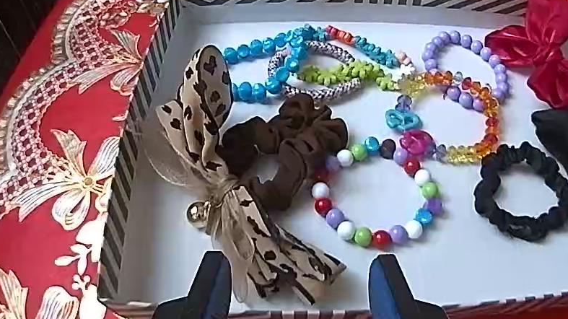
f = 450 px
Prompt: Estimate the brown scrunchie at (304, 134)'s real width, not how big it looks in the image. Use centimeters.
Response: Somewhere near 4.4 cm.

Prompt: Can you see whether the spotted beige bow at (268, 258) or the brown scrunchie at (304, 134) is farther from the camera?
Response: My answer is the brown scrunchie.

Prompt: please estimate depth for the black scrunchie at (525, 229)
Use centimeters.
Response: 22.1 cm, roughly.

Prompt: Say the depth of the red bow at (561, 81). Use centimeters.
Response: 25.8 cm, roughly.

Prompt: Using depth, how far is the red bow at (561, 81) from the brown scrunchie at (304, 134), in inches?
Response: It comes to 7.1 in.

